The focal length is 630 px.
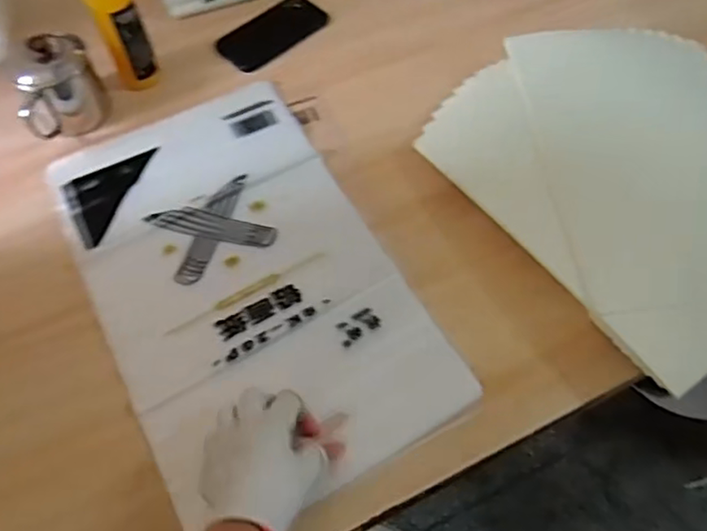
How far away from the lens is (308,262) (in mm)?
657

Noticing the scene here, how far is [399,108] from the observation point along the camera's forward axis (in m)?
0.747

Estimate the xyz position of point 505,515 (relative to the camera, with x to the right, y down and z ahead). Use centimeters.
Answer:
(30.5, 49.6, 129.3)

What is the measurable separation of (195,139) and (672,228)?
52.8 centimetres

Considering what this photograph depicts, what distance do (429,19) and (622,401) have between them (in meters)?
0.942

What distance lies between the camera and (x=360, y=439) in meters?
0.582

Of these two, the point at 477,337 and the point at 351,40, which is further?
the point at 351,40

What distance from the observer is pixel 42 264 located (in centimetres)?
66.2

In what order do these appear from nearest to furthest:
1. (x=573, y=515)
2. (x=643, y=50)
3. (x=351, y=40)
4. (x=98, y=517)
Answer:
(x=98, y=517)
(x=643, y=50)
(x=351, y=40)
(x=573, y=515)

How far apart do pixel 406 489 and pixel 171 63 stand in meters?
0.576

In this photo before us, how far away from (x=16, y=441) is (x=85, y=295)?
5.75 inches

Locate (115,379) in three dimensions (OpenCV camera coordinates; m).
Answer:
(-0.220, 0.104, 0.601)

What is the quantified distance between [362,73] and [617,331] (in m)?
0.439

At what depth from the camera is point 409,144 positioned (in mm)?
711

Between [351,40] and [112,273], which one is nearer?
[112,273]

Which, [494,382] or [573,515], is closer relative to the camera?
[494,382]

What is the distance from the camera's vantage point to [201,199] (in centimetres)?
70.1

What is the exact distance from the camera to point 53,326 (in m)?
0.630

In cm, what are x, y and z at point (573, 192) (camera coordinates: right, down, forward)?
(22.5, -7.5, 63.2)

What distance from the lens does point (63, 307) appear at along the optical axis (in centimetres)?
64.1

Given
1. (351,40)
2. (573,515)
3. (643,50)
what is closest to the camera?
(643,50)

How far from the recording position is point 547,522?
4.246 ft

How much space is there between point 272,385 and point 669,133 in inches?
17.84
